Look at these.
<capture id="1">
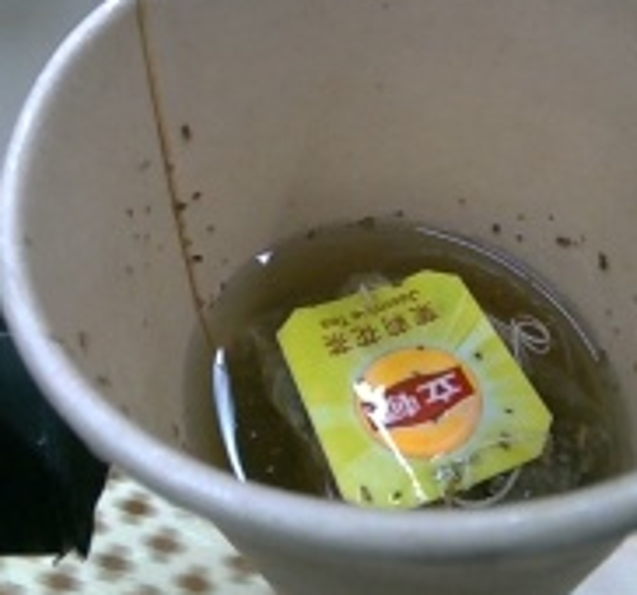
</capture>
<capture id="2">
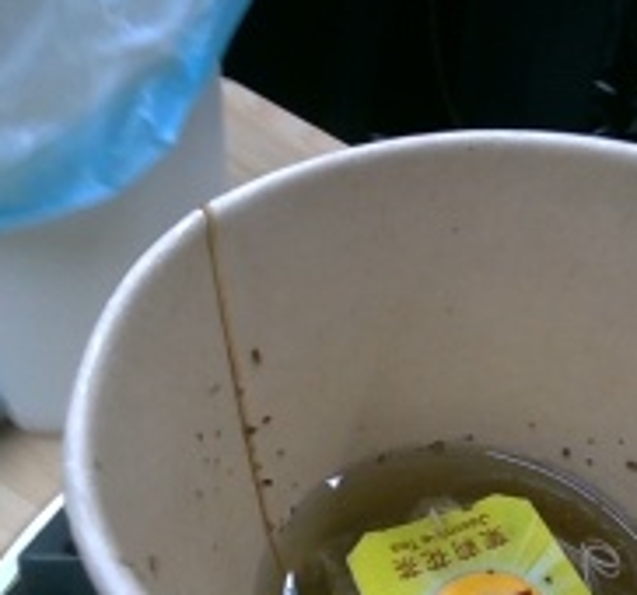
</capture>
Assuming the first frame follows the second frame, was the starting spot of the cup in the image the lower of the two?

yes

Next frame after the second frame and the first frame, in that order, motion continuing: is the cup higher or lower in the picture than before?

higher

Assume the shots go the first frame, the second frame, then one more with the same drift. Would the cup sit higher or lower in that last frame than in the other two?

lower

